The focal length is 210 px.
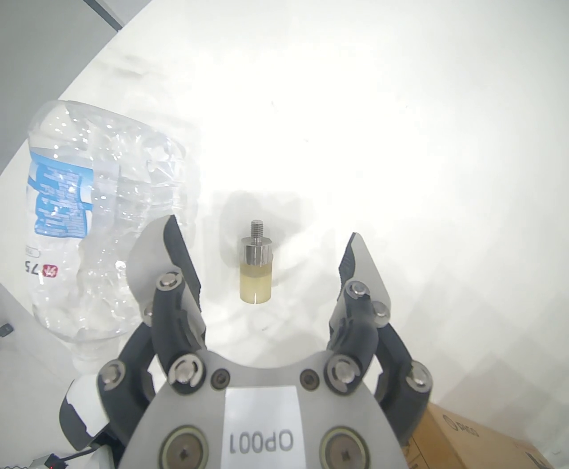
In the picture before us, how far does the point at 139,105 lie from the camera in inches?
5.77

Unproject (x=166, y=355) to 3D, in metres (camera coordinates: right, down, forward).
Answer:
(-0.033, 0.039, 0.064)

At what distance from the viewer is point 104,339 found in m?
0.142

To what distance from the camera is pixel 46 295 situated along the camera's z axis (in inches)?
4.69

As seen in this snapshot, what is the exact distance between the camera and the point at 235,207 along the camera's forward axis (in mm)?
166

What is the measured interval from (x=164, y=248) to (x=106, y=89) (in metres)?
0.144

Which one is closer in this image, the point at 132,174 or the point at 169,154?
the point at 132,174

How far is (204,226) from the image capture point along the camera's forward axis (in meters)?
0.169

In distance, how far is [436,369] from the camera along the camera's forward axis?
0.209 m

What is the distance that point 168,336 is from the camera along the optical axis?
0.218 feet

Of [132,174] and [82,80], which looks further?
[82,80]

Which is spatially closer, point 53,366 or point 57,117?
point 57,117

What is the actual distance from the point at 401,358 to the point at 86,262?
0.167 metres

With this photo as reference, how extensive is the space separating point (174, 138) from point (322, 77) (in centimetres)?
11.5

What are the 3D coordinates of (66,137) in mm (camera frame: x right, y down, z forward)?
(-108, -49, 105)

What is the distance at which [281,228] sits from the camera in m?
0.171

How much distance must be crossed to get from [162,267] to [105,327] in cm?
10.9
